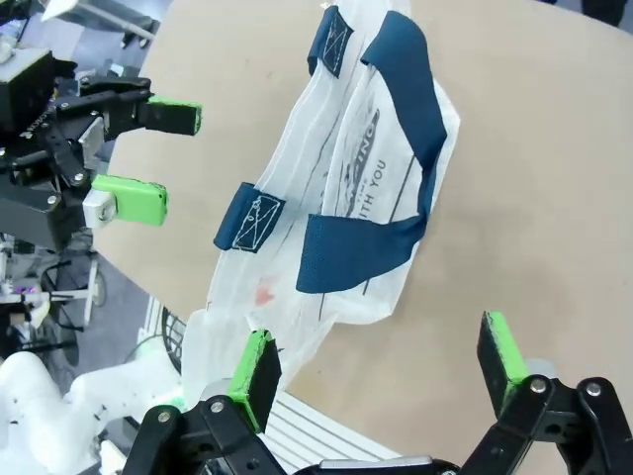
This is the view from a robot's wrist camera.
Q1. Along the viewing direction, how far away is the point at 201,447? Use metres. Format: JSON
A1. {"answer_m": 0.093}

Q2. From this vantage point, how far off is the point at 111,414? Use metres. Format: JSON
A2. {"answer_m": 0.561}

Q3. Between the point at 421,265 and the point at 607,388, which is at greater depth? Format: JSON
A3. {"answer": "point at 421,265"}

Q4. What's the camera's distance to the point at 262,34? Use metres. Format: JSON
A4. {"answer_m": 0.544}

